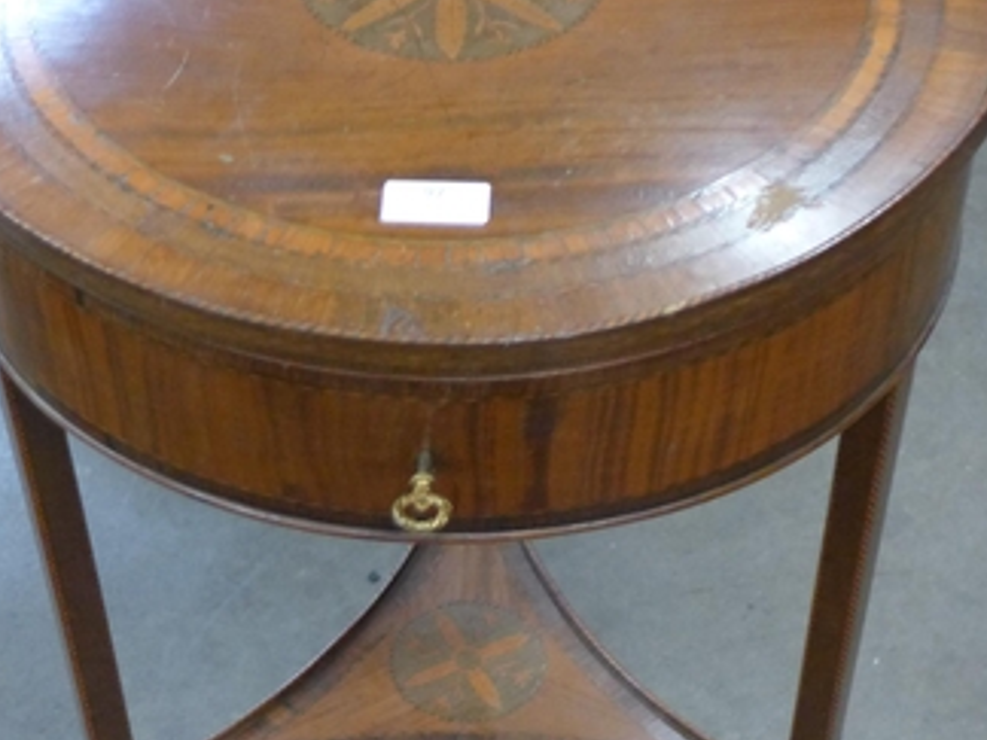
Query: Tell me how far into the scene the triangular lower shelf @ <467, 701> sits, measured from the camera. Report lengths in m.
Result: Approximately 1.722m.
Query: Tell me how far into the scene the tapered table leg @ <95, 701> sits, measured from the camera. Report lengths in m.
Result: Approximately 1.475m.
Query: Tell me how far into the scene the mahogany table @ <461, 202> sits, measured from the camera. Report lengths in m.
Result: Approximately 1.192m.
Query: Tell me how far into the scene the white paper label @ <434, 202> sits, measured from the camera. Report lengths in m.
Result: Approximately 1.192m.
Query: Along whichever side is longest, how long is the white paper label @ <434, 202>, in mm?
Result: 45mm or so.
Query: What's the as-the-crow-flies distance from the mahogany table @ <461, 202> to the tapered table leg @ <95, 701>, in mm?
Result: It's about 414mm.
